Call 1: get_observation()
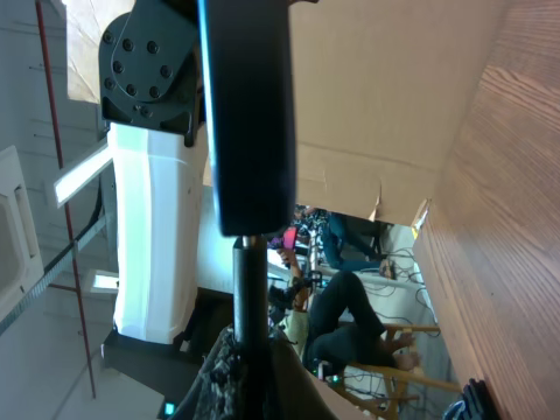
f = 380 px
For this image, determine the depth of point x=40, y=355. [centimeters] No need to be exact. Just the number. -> 376
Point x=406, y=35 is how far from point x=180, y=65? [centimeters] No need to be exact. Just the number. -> 62
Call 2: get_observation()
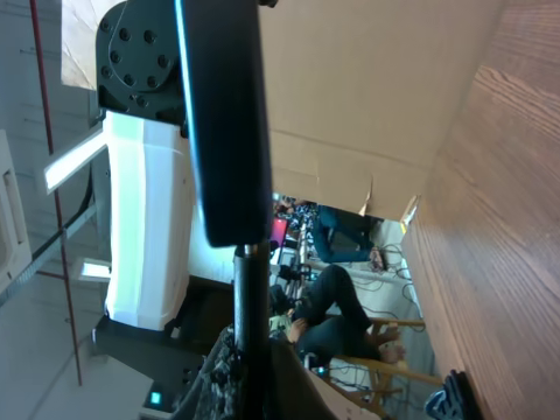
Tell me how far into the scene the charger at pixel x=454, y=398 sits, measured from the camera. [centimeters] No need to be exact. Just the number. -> 53
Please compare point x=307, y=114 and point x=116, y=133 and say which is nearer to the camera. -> point x=116, y=133
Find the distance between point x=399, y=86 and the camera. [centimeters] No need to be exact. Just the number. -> 75
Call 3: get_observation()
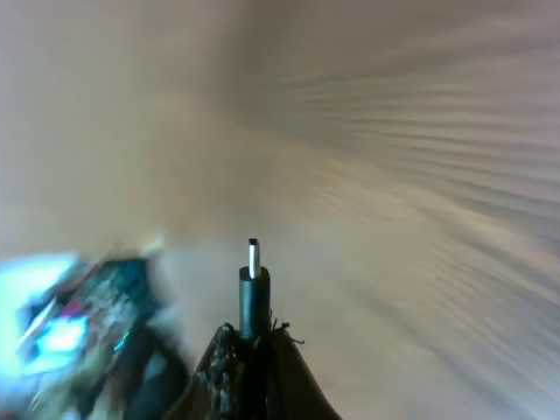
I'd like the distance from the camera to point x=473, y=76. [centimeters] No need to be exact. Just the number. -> 19
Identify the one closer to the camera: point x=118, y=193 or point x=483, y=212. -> point x=483, y=212
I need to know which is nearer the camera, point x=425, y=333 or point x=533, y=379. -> point x=533, y=379
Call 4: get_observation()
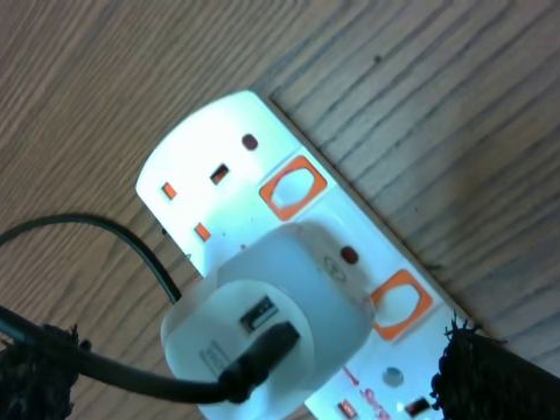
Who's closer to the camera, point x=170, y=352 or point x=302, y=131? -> point x=170, y=352
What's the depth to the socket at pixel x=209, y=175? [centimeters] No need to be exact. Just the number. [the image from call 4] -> 15
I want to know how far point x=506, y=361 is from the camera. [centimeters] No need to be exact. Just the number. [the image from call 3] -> 18
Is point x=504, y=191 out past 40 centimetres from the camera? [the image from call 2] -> Yes.
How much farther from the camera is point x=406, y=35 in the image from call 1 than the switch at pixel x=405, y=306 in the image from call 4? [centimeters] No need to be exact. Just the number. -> 57
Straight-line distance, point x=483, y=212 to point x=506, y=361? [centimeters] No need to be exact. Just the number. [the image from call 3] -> 7
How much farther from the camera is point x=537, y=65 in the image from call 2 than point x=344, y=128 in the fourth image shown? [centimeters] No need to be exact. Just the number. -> 38
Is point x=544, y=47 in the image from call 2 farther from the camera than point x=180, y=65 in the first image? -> Yes.
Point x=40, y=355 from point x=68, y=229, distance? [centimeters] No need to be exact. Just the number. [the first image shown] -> 134
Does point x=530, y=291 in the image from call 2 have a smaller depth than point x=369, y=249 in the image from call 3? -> No.
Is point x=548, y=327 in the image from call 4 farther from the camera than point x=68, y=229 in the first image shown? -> No.
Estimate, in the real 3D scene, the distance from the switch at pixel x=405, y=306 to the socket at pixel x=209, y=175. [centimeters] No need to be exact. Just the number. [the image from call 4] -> 9
